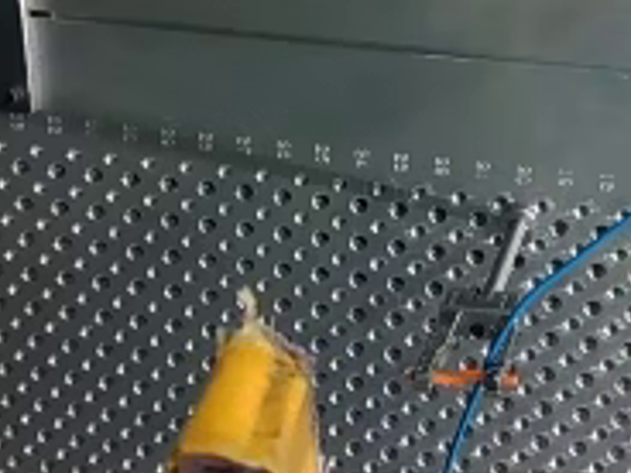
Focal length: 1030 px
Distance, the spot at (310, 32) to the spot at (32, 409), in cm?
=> Estimated: 27.9 cm.
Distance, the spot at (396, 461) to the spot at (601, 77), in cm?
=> Estimated: 23.7 cm.
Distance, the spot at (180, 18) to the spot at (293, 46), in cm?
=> Estimated: 5.7 cm.
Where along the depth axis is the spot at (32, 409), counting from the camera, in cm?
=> The depth is 61.8 cm.
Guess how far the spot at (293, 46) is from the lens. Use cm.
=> Estimated at 49.6 cm.
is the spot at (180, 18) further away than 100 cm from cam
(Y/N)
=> N
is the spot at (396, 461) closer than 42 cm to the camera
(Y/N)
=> N
